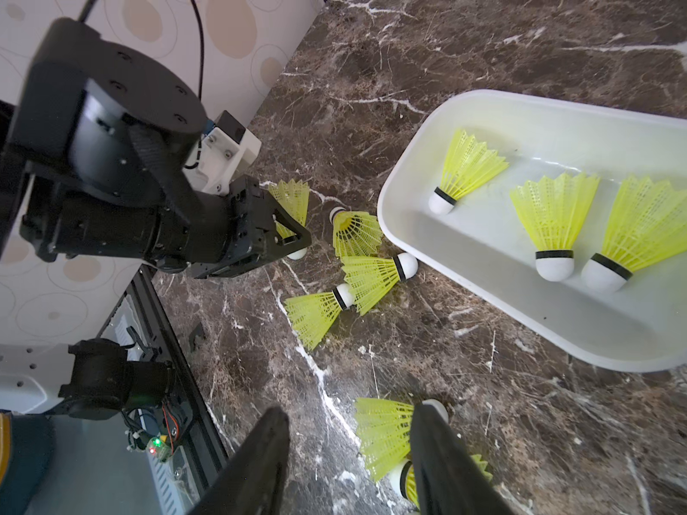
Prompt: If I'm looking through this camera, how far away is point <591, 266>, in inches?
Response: Roughly 8.7 in from the viewpoint.

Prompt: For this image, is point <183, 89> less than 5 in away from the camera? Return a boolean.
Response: false

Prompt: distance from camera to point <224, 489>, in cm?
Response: It's roughly 6.2 cm from the lens.

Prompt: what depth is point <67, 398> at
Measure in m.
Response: Maybe 0.363 m.

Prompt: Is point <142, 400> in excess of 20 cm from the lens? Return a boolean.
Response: true

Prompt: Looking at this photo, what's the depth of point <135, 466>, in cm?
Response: Approximately 46.7 cm.

